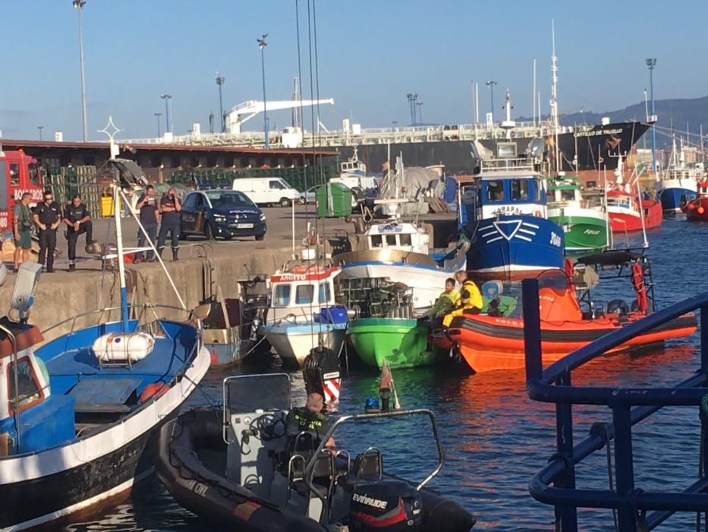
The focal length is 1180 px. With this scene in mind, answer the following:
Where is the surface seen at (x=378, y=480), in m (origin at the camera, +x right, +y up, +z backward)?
(0.22, -1.95, -10.75)

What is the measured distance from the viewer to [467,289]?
22688 millimetres

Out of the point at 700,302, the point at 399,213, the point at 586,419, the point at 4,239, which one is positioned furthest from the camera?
the point at 399,213

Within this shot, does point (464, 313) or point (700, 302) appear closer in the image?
point (700, 302)

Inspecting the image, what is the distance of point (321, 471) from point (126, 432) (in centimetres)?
384

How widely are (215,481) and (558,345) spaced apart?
11013 millimetres

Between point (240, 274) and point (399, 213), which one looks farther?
point (399, 213)

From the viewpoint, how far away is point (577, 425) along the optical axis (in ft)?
54.9

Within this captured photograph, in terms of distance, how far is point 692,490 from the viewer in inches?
180

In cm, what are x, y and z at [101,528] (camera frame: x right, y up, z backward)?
(-285, -296, -1330)

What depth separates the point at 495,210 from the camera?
39344mm

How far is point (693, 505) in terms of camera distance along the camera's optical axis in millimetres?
4172

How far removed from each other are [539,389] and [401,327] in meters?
18.3

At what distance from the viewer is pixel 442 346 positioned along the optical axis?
72.6 ft

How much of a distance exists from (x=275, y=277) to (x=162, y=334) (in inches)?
206

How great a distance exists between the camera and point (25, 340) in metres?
12.7

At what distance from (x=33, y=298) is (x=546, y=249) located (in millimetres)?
24351

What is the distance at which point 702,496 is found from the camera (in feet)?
13.8

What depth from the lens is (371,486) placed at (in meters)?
10.3

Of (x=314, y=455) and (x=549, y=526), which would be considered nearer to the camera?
(x=314, y=455)

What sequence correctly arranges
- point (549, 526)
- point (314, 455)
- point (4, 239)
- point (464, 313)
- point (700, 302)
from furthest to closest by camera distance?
point (4, 239)
point (464, 313)
point (549, 526)
point (314, 455)
point (700, 302)

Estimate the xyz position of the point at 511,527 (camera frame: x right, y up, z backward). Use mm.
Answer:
(1710, -2824, -12773)

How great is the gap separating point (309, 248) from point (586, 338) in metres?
6.92
